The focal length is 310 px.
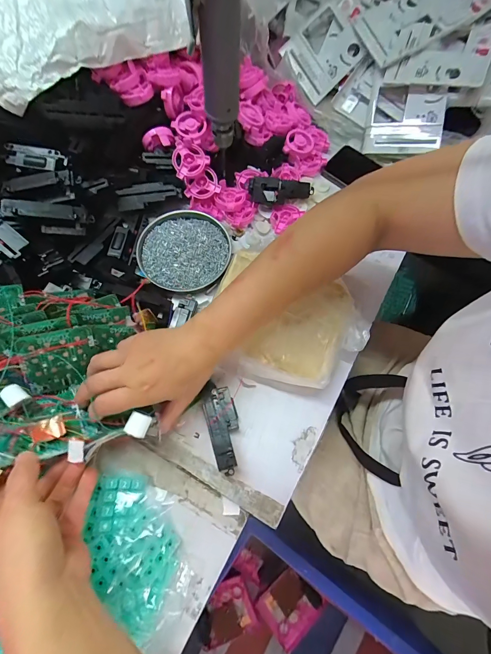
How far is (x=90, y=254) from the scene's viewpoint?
44.0 centimetres

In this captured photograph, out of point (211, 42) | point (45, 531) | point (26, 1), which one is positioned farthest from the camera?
point (26, 1)

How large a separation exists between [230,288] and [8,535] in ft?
0.849

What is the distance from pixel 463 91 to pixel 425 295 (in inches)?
24.02

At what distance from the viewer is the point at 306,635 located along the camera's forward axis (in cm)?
84.6

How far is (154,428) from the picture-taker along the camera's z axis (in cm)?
35.2

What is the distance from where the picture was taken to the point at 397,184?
282 mm

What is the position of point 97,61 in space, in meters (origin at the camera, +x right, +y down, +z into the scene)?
(-0.193, -0.347, 0.407)

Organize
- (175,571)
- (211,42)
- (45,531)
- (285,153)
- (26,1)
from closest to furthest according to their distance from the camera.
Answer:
(45,531), (211,42), (175,571), (26,1), (285,153)

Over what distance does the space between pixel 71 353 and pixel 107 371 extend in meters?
0.063

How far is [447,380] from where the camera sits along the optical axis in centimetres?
27.8

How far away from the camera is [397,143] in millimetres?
534

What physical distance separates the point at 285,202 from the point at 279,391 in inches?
12.13

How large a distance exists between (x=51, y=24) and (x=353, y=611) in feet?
3.209

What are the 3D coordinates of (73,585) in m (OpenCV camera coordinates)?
(-0.119, 0.179, 0.216)

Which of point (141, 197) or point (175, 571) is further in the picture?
point (141, 197)

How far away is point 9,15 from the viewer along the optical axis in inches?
14.79

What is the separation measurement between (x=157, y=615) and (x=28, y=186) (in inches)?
20.26

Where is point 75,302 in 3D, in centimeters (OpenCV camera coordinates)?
(-19.5, -2.8, 35.8)

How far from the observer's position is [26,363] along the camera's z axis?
330 mm

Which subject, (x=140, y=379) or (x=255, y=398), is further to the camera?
(x=255, y=398)

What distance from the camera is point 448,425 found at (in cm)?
27.5

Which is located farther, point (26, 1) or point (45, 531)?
point (26, 1)
